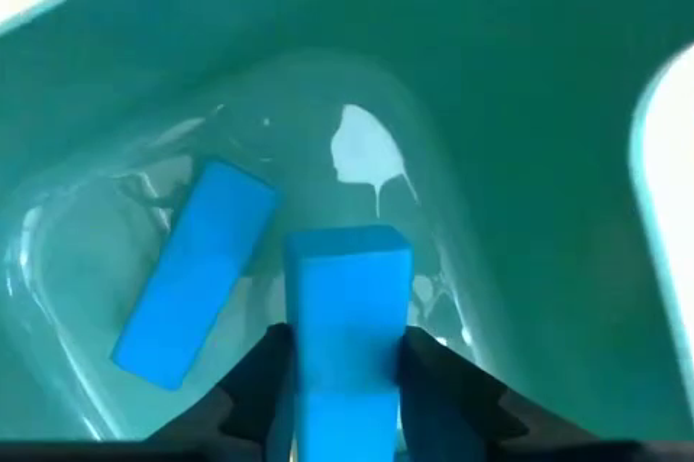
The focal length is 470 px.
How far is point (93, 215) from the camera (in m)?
0.15
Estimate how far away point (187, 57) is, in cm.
10.8
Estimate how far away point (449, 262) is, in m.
0.16
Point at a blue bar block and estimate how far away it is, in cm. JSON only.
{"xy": [232, 202], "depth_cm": 13.9}
